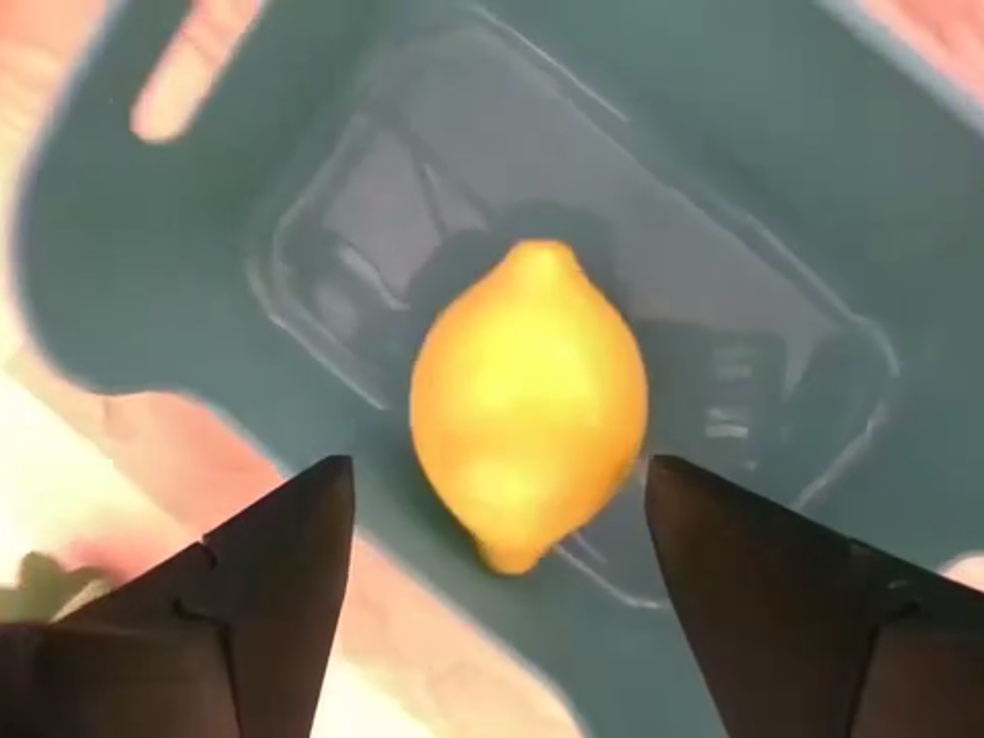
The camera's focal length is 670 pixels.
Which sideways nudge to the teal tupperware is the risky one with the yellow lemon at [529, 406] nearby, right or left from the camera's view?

Left

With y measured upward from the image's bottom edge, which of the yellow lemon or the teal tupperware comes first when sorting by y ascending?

The yellow lemon

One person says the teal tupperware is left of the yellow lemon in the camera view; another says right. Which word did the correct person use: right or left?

Right

